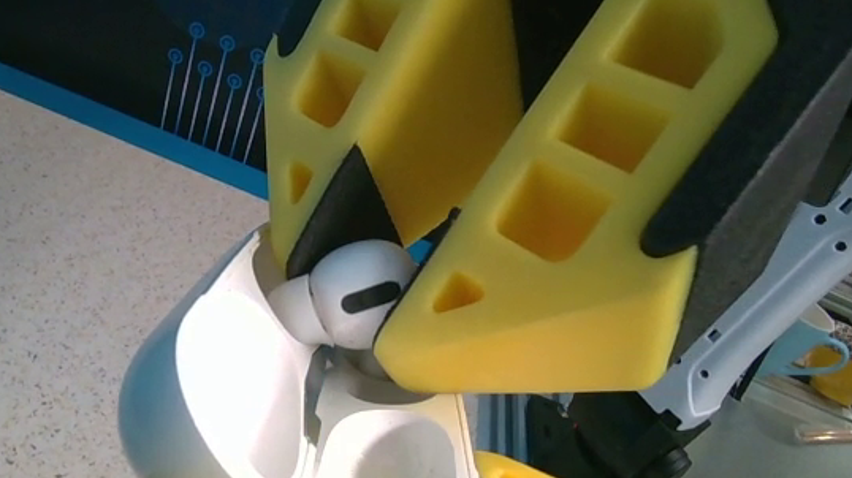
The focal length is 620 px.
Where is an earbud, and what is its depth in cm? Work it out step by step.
Position in the image: (338, 306)
Opposite edges: (294, 335), (412, 260)
Size in the image = √((412 - 294)² + (335 - 260)²) = 140 px
True size ≈ 1.9 cm
Depth = focal length · true size / size in the image = 620 · 1.9 / 140 = 8.4 cm
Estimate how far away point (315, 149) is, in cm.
8.8
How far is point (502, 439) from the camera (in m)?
0.566
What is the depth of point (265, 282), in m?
0.085
